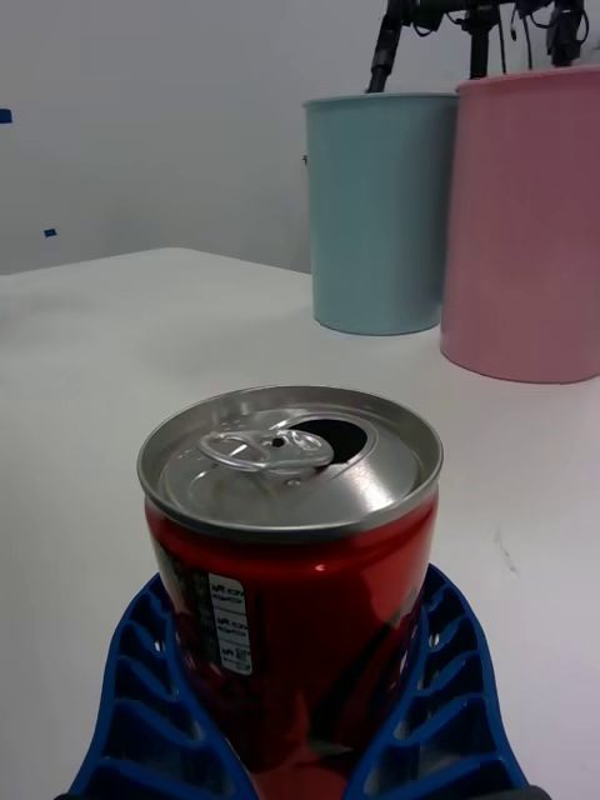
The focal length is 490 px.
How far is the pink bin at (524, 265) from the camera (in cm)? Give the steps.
Actual span ~ 22.1 cm
Edges: (520, 74), (520, 380)
Span in pixels = 380 - 74 = 306 px
Depth = focal length * actual span / span in pixels = 490 * 22.1 / 306 = 35.4 cm
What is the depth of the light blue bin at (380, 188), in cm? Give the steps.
Actual span ~ 21.9 cm
Edges: (381, 94), (381, 334)
Span in pixels = 334 - 94 = 240 px
Depth = focal length * actual span / span in pixels = 490 * 21.9 / 240 = 44.7 cm
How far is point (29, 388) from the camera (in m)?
0.436
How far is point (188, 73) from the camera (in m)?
1.436
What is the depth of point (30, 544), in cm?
25.9
